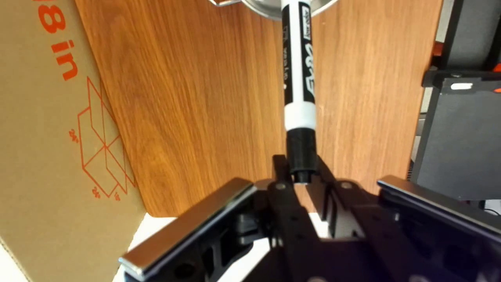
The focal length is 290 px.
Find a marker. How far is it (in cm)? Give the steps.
Pixel: (300, 111)
Edge pixels: (284, 91), (314, 90)
Apparent size = √((314 - 284)² + (91 - 90)²) = 30 px
Physical size ≈ 1.6 cm
Depth = focal length × physical size / apparent size = 290 × 1.6 / 30 = 15.5 cm
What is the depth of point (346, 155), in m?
0.342
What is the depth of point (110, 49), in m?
0.300
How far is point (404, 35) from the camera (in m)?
0.277
